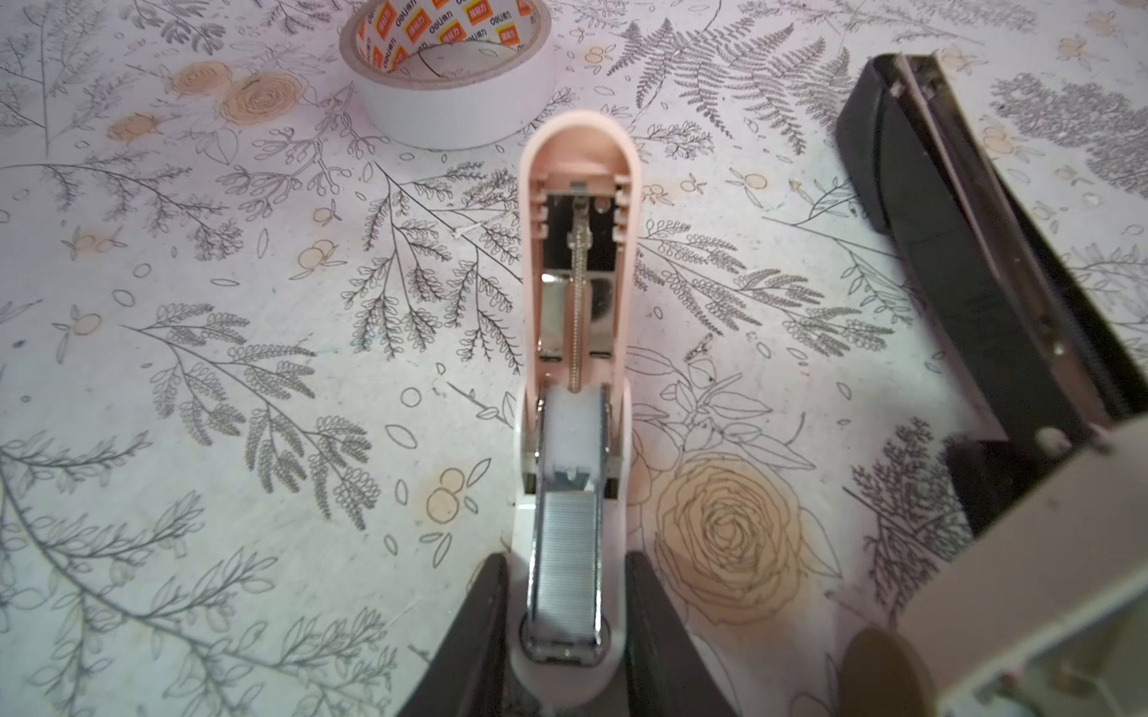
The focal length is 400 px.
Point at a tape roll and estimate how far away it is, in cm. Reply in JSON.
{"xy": [452, 63], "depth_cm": 20.5}
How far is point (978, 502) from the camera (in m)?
0.103
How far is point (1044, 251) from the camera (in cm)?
11.1
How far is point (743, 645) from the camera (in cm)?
9.3
